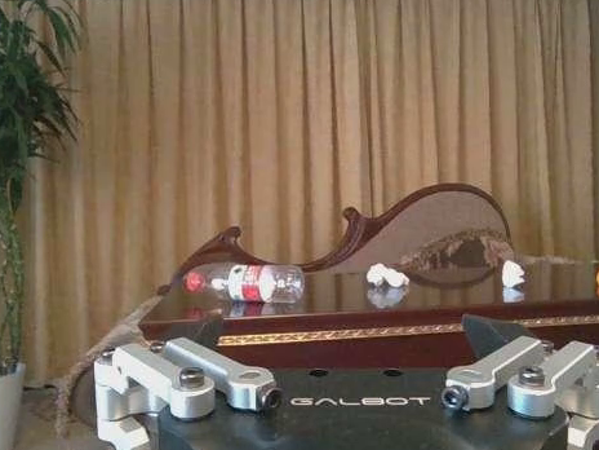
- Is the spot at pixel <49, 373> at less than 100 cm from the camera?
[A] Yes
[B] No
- [B] No
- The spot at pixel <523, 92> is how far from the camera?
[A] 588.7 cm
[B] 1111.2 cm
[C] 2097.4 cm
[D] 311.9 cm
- [D] 311.9 cm
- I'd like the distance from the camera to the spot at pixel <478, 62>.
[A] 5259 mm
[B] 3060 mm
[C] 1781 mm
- [B] 3060 mm
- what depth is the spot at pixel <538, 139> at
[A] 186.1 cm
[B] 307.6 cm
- [B] 307.6 cm
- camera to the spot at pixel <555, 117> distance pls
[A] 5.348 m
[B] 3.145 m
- [B] 3.145 m
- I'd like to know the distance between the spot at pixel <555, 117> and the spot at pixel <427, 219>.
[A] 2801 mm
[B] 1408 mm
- [B] 1408 mm
